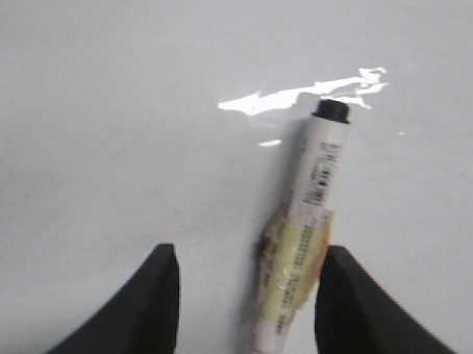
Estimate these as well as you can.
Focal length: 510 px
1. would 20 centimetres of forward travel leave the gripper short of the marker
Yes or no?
no
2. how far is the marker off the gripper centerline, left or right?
right by 2.0 centimetres
